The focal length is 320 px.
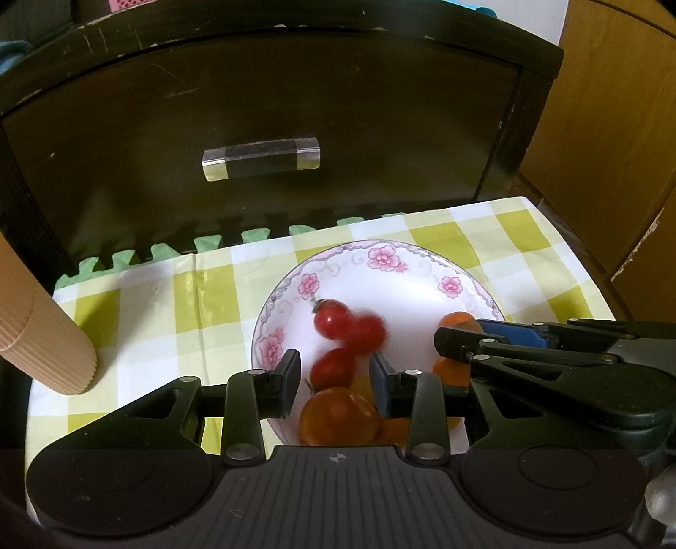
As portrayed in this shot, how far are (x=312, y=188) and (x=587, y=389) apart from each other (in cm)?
25.2

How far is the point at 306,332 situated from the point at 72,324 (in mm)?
180

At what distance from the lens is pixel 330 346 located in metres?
0.216

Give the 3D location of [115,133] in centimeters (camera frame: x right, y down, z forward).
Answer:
(-16.7, -11.5, 17.4)

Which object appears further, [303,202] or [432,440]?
[303,202]

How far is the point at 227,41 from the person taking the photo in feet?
0.496

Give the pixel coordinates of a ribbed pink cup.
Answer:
(38, 333)

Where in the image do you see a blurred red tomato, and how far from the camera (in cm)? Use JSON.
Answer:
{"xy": [367, 332], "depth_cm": 21.1}

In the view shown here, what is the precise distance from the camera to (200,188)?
239mm

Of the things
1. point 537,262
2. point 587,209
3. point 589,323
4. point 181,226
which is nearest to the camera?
point 589,323

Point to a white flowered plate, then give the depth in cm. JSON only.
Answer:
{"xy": [380, 270], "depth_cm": 25.2}

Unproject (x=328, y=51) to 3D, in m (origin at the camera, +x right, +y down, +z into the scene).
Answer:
(-0.006, -0.161, 0.174)

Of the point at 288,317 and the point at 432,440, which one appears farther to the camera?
the point at 288,317

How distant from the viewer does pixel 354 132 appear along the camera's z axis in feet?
0.769

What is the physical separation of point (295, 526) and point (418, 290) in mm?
225

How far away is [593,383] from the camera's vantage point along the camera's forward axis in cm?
7.2

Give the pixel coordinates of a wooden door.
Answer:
(612, 126)

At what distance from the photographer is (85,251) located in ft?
0.802

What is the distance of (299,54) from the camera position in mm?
172

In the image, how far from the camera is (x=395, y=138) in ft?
0.807

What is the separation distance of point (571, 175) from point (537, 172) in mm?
129

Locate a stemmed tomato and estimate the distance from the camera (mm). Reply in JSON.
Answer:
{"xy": [333, 318], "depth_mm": 209}

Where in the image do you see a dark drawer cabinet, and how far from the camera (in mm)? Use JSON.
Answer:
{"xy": [262, 126], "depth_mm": 212}
